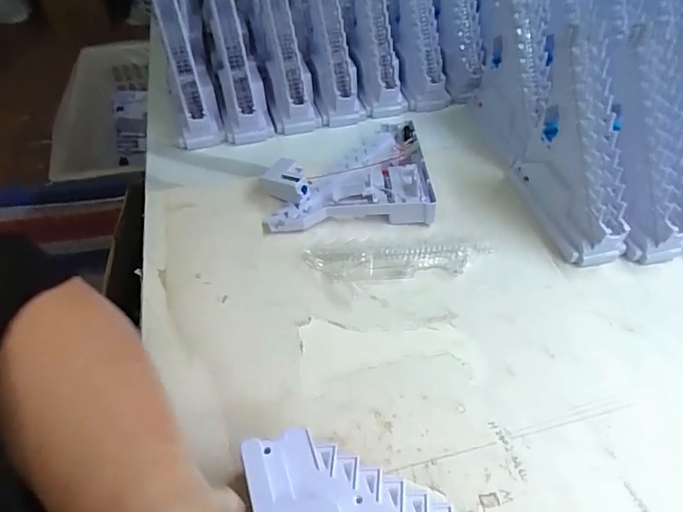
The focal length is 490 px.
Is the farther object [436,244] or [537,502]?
[436,244]

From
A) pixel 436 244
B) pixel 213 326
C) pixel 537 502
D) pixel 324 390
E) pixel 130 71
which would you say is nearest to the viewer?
pixel 537 502

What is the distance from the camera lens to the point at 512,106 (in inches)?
20.66

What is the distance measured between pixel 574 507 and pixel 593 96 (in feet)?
1.01

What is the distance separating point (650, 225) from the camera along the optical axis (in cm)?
41.6

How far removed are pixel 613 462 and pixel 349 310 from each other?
0.695ft

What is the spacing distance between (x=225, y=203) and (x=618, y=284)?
372 millimetres

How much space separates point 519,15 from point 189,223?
0.39 meters

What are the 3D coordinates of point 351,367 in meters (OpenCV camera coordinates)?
(0.008, 0.085, 0.368)

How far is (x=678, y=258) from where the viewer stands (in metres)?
0.43

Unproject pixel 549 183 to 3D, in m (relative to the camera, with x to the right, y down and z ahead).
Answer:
(0.196, -0.068, 0.457)

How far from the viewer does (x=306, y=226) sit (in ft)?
1.49

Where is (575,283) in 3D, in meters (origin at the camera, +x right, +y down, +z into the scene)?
(0.204, 0.024, 0.424)

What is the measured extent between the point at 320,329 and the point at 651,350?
10.16 inches

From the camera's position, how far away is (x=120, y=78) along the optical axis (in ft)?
4.31

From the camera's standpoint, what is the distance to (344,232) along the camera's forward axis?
0.45 m

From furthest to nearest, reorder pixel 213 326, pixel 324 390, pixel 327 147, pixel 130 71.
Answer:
pixel 130 71 > pixel 327 147 > pixel 213 326 > pixel 324 390

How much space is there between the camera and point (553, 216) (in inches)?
17.49

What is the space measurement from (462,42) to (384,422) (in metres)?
0.44

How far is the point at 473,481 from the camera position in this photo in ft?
1.04

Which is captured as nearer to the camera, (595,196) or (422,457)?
(422,457)

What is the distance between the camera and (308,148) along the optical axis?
1.779 feet
